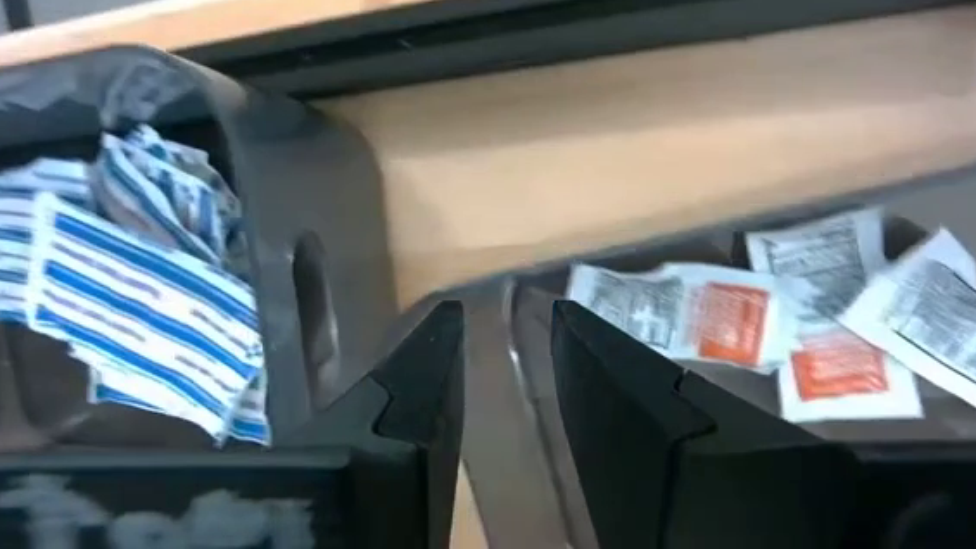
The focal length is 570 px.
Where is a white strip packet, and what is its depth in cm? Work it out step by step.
Location: (843, 382)
Endpoints: (812, 221), (853, 418)
Size in the image = √((853 - 812)² + (418 - 221)²) = 201 px
Real size ≈ 5.8 cm
Depth = focal length · real size / size in the image = 570 · 5.8 / 201 = 16.4 cm
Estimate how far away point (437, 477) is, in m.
0.069
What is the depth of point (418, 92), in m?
0.179
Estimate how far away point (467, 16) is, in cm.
14.8
